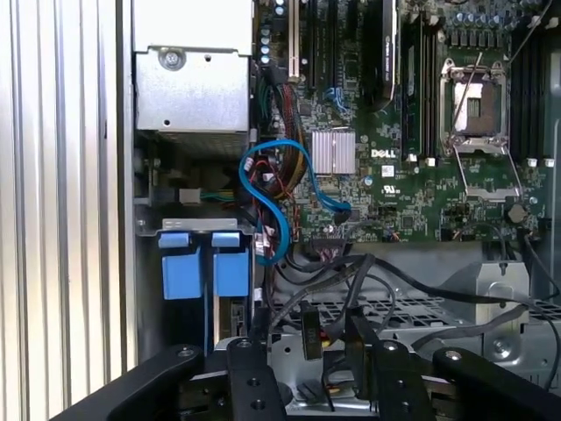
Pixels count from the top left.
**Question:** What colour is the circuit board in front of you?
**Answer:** green

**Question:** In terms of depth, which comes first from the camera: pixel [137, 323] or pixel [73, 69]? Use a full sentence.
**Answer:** Looking at pixel [137, 323] and pixel [73, 69], what sits nearer the lens is pixel [137, 323].

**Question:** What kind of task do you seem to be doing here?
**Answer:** working inside an open desktop computer

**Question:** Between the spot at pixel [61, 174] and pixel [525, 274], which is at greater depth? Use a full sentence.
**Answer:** Of the spot at pixel [61, 174] and pixel [525, 274], the one farther from the camera is the spot at pixel [61, 174].

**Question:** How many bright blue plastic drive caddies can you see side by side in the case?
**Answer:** two

